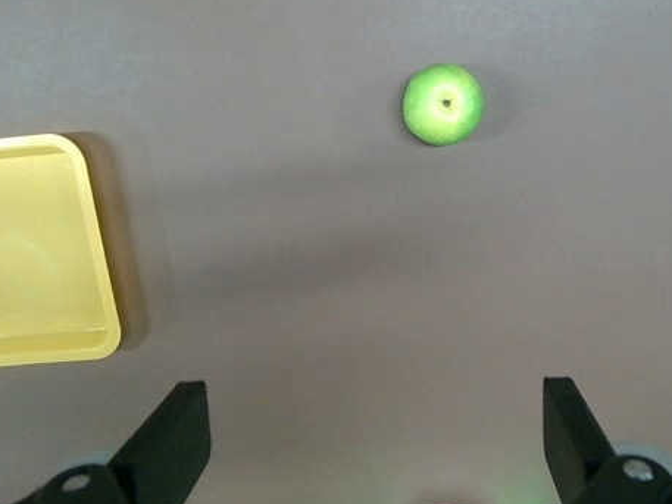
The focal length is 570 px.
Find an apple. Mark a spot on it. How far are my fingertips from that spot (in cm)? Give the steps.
Where the fingertips would meet: at (376, 390), depth ≈ 16.4 cm
Apple: at (444, 103), depth ≈ 54.0 cm
Ahead = object depth - fingertip depth = 54.0 - 16.4 = 37.6 cm
Right of the fingertips ≈ 4.0 cm
Down from the fingertips ≈ -13.5 cm
Straight-line distance = √(ahead² + right² + down²) = √(37.6² + 4.0² + (-13.5)²) = 40.1 cm
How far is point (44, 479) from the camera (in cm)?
72.8
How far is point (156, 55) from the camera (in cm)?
61.0
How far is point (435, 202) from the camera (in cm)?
62.7
